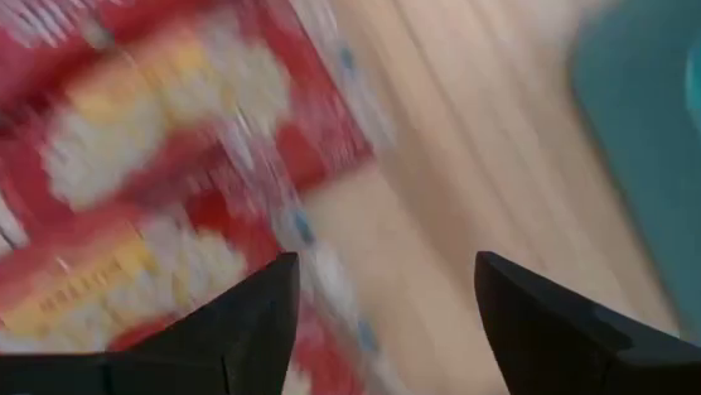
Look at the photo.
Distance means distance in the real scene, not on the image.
The spot at pixel (667, 15) and the spot at pixel (614, 134) are seven centimetres apart.
The spot at pixel (440, 143) and the spot at pixel (700, 331) are eighteen centimetres apart.
The spot at pixel (385, 290) and the spot at pixel (608, 99) are fifteen centimetres apart.
Between the spot at pixel (667, 15) and the spot at pixel (608, 99), the one that comes first in depth is the spot at pixel (667, 15).
In this photo, of the spot at pixel (700, 331) and the spot at pixel (71, 317), the one closer to the camera is the spot at pixel (71, 317).
The camera sees the spot at pixel (614, 134) at a depth of twenty-one centimetres.
